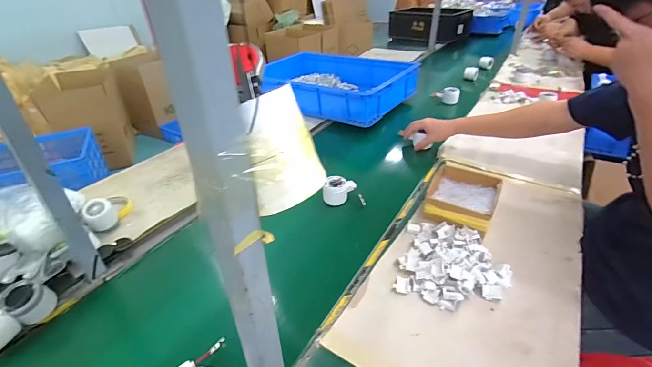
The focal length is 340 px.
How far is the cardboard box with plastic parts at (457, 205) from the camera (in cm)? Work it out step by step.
Opposite edges: (427, 187), (495, 208)
Physical size ≈ 16.2 cm
Size in pixels = √((495 − 427)² + (208 − 187)²) = 71 px
Distance = focal length × physical size / size in pixels = 340 × 16.2 / 71 = 77.6 cm
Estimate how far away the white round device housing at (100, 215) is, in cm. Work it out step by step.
Opposite edges: (81, 214), (118, 214)
Physical size ≈ 8.0 cm
Size in pixels = 118 − 81 = 37 px
Distance = focal length × physical size / size in pixels = 340 × 8.0 / 37 = 73.5 cm
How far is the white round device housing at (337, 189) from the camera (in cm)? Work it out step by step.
Opposite edges: (322, 188), (356, 188)
Physical size ≈ 8.5 cm
Size in pixels = 356 − 322 = 34 px
Distance = focal length × physical size / size in pixels = 340 × 8.5 / 34 = 85.0 cm
